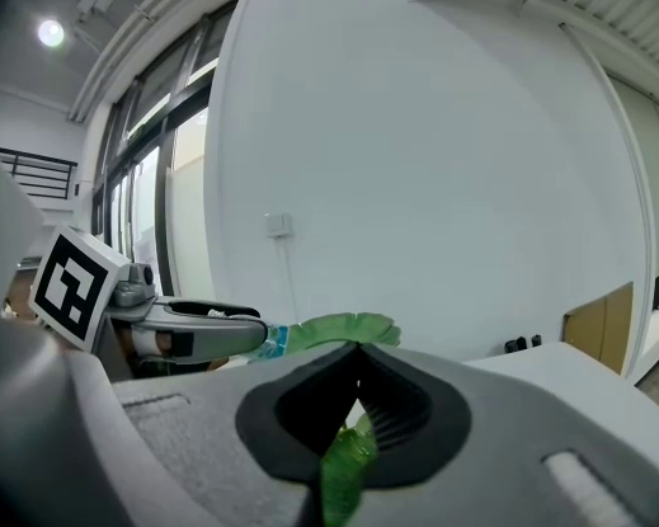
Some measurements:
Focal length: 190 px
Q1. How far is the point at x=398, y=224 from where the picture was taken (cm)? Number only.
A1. 58.4

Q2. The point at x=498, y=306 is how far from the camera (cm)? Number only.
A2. 50.8

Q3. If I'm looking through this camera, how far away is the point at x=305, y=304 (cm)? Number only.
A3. 70.5

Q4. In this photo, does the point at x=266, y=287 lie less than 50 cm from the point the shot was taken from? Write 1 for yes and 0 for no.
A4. 0

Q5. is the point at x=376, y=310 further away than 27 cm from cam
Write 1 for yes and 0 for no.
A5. 1

